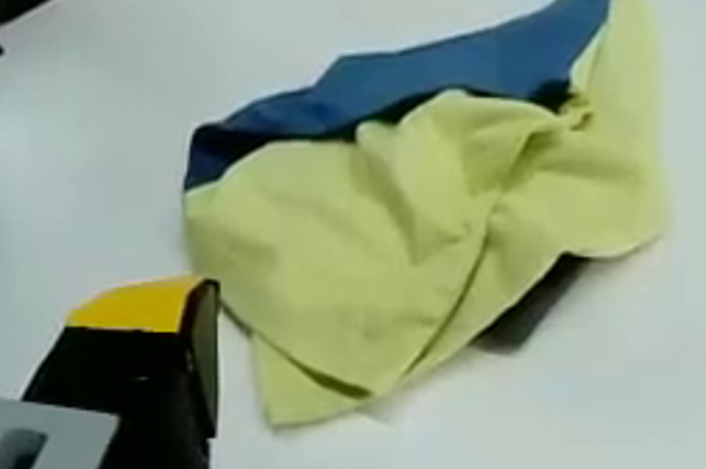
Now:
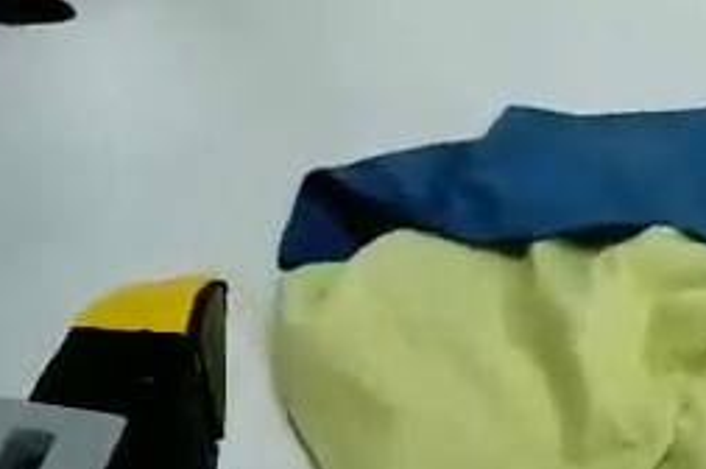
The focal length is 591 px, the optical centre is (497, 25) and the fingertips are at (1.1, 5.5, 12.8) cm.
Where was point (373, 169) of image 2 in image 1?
[241, 114]
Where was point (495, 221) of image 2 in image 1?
[329, 120]
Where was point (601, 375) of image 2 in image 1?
[424, 198]
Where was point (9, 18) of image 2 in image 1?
out of view
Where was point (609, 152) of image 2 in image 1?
[418, 65]
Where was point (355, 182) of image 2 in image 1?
[229, 125]
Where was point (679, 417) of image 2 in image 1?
[492, 215]
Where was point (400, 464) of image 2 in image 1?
[287, 289]
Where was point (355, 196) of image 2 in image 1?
[229, 133]
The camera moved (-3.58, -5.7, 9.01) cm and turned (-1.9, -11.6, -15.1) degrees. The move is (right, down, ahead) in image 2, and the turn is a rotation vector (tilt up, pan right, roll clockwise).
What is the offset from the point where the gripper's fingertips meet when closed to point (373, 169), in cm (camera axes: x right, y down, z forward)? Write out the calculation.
Match in image 1: (241, 114)
Lens distortion: large, but it mostly cancels out here
Corrected for the turn = (241, 114) rotated by (1.9, 11.6, 15.1) degrees = (362, 39)
Disparity in y = 39 − 169 = -130 px
Pixels from centre = 39 − 25 = 14 px
Depth = (focal length × move down − pixels from centre × move ahead) ÷ disparity = (591 × (-5.7) − 14 × 9.01) ÷ (-130) = (-3368.7 − 126.14) ÷ (-130) = -3494.84 ÷ (-130) = 26.9 cm
Right of the camera ≈ -5.9 cm
Down from the camera ≈ 6.8 cm
Offset = (right, down, depth) − fingertips = (-5.9, 6.8, 26.9) − (1.1, 5.5, 12.8) = (-7.0, 1.3, 14.1) cm
Between the fingers? no
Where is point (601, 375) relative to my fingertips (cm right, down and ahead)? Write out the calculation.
Match in image 1: (424, 198)
Lens distortion: too large to triangulate
Depth by eye ≈ 17.6 cm
Right of the camera ≈ 3.6 cm
Down from the camera ≈ 12.1 cm
Offset = (right, down, depth) − fingertips = (3.6, 12.1, 17.6) − (1.1, 5.5, 12.8) = (2.5, 6.6, 4.8) cm
Between the fingers? no
